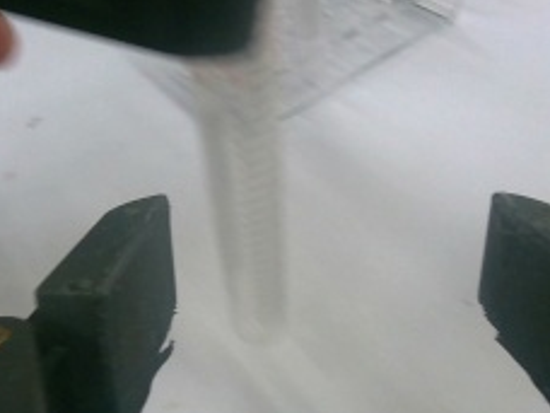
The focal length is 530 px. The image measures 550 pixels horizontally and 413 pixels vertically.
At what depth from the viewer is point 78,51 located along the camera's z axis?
1.090ft

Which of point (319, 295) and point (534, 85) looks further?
point (534, 85)

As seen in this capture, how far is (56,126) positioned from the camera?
282 millimetres

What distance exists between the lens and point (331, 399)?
0.566 feet

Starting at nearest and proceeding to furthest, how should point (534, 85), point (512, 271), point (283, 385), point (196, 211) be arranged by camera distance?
point (512, 271) < point (283, 385) < point (196, 211) < point (534, 85)

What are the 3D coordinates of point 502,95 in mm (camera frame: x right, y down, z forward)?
(121, -59, 278)

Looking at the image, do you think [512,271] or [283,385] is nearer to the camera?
[512,271]

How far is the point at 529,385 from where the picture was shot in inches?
6.72

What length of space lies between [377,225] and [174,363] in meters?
0.10

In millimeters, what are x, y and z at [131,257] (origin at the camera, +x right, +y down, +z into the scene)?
(-22, 8, 80)

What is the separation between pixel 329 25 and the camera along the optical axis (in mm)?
267

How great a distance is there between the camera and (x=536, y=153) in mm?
247

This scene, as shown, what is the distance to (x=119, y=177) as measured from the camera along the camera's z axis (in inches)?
9.97

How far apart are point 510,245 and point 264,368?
0.11 m

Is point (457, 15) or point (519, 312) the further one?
point (457, 15)

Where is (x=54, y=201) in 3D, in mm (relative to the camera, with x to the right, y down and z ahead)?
(-101, -2, 244)

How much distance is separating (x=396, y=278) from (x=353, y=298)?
1.9 cm

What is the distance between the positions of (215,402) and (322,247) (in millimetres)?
76

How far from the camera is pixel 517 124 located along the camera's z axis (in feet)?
0.86

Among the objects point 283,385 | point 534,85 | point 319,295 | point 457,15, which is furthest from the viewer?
point 457,15

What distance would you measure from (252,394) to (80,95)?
204mm

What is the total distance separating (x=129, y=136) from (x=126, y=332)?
0.691ft

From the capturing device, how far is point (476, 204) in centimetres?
22.7
